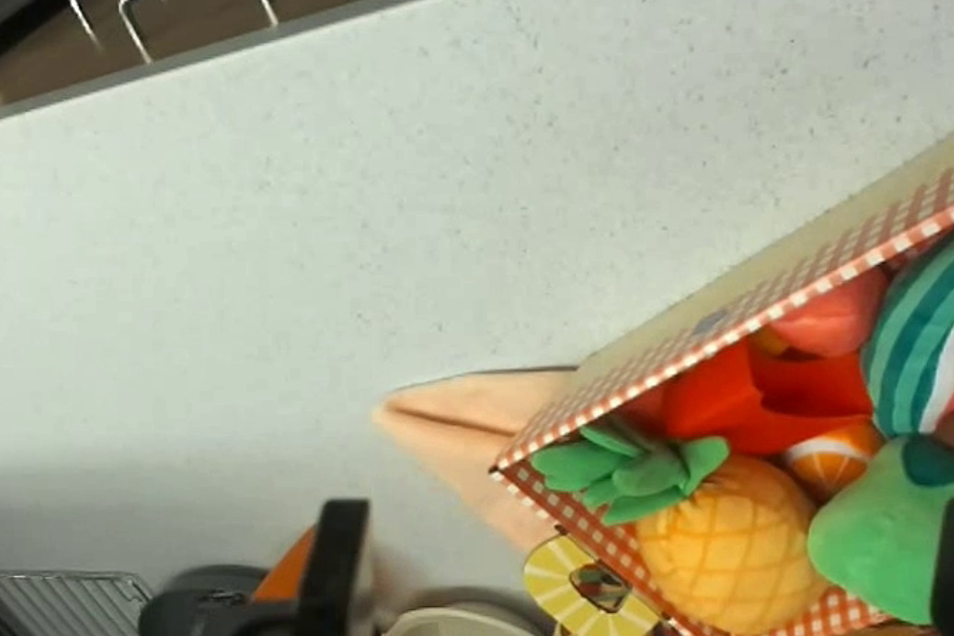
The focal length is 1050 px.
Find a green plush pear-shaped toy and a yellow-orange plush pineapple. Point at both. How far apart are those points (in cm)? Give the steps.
Green plush pear-shaped toy: at (877, 523), depth ≈ 46.4 cm
Yellow-orange plush pineapple: at (732, 546), depth ≈ 49.8 cm
Offset in the image plane ≈ 5.6 cm
Depth offset = 49.8 − 46.4 = 3.4 cm
Straight-line distance = √(offset in the image plane² + depth offset²) = √(5.6² + 3.4²) = 6.6 cm
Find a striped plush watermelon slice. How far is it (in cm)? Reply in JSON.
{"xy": [933, 323], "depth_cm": 43.9}
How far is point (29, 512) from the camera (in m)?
0.910
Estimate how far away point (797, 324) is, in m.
0.466
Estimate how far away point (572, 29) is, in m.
0.470
